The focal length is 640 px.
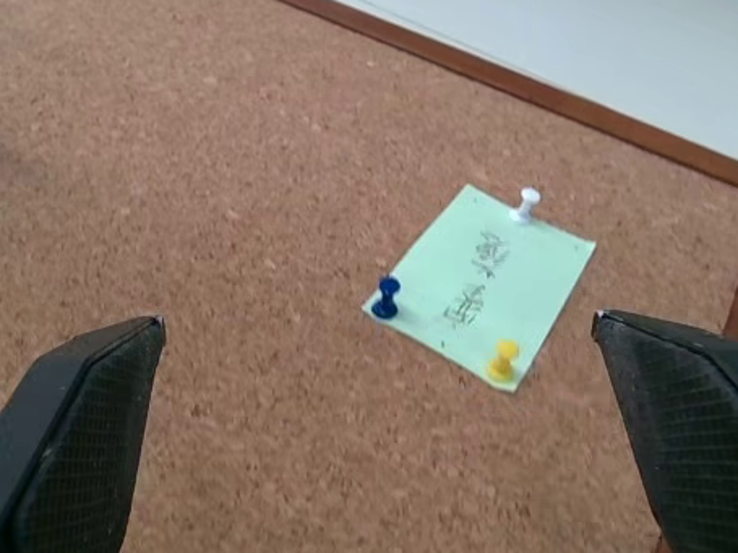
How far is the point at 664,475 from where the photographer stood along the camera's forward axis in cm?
8.6

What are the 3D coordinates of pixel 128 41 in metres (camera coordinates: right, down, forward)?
(-0.109, -0.107, 0.280)

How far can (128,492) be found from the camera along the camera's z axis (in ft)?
0.27

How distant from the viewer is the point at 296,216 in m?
0.22

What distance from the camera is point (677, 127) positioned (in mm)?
311

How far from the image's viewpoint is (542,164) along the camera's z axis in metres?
0.26

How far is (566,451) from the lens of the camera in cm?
17.1

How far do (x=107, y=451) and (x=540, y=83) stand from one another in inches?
10.62

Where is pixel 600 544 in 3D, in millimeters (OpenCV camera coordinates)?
(55, 64, 155)

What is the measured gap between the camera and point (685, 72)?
352mm

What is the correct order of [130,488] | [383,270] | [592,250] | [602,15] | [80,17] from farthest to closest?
[602,15] > [80,17] > [592,250] > [383,270] > [130,488]

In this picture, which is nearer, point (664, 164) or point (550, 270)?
point (550, 270)

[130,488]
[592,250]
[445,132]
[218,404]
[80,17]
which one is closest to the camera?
[130,488]

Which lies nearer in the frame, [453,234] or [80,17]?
[453,234]

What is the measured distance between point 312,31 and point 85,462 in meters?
0.28

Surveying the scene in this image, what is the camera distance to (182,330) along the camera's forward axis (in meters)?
0.18

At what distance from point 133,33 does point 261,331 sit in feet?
0.60

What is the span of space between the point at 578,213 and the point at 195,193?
0.14 m

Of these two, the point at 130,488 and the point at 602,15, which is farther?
the point at 602,15

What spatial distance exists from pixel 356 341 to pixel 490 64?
17.6cm

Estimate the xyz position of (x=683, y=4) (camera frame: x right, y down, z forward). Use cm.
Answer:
(19.7, -17.1, 41.4)

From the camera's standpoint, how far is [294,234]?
0.21 meters

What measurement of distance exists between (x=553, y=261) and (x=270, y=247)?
95 millimetres
